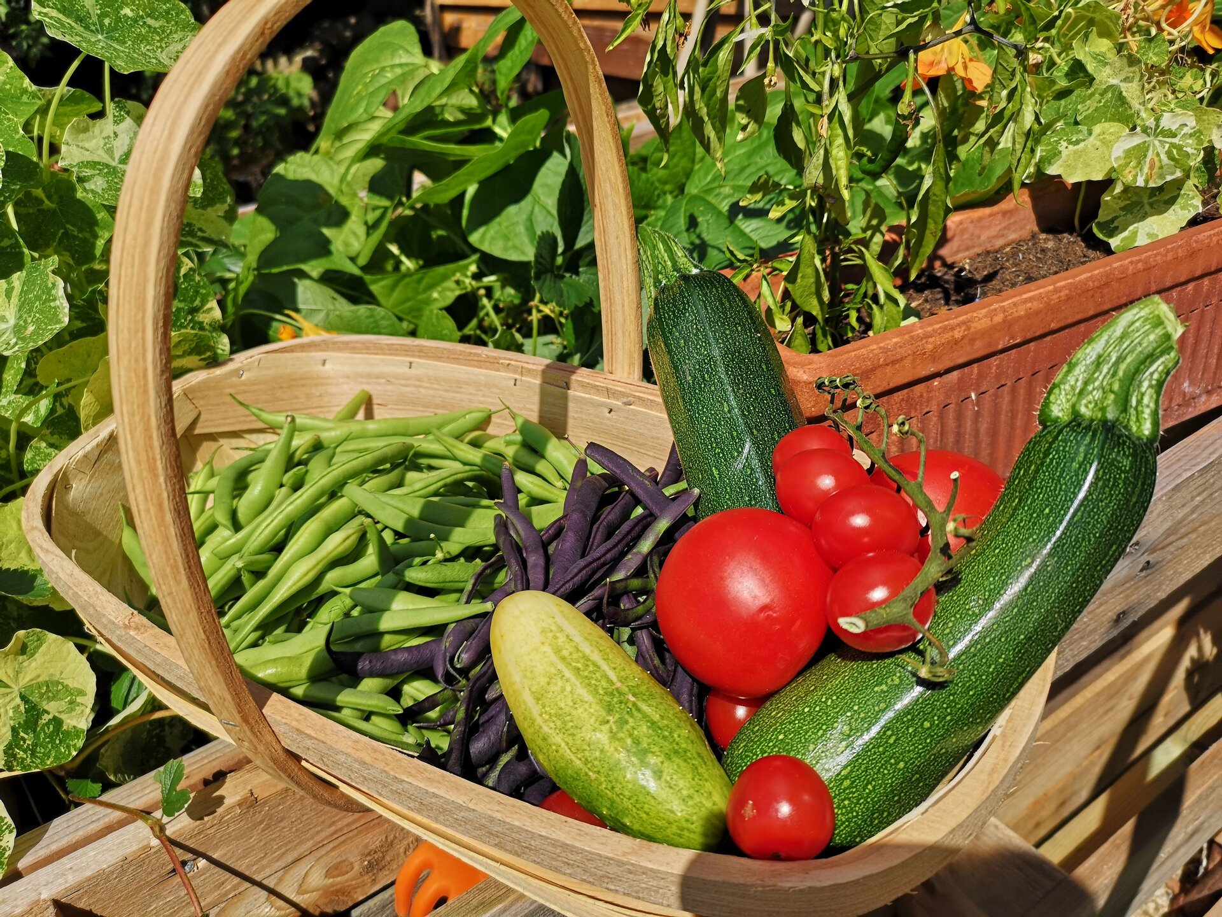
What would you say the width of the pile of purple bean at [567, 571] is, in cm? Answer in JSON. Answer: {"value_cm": 11.9}
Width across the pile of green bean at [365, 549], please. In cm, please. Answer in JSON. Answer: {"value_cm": 18.3}
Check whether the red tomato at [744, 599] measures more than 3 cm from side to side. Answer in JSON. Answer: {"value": true}
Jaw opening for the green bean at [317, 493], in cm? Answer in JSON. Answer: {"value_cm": 0.9}
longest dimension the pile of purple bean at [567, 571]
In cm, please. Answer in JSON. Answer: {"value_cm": 17.8}
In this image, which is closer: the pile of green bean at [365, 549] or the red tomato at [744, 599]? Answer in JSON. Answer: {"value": "red tomato"}
